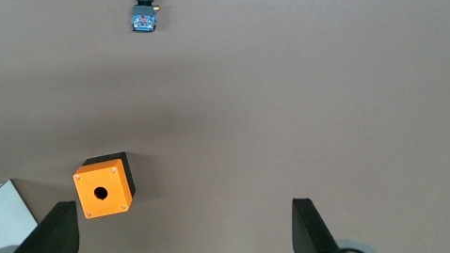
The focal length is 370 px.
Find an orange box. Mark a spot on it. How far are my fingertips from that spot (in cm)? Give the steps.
Where the fingertips would meet: at (185, 206), depth ≈ 16.4 cm
Orange box: at (104, 181), depth ≈ 57.4 cm
Ahead = object depth - fingertip depth = 57.4 - 16.4 = 41.0 cm
Right of the fingertips ≈ -15.6 cm
Down from the fingertips ≈ 11.0 cm
Straight-line distance = √(ahead² + right² + down²) = √(41.0² + (-15.6)² + 11.0²) = 45.2 cm
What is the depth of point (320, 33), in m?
0.596
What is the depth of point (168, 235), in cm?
66.1
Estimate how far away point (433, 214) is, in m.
0.655
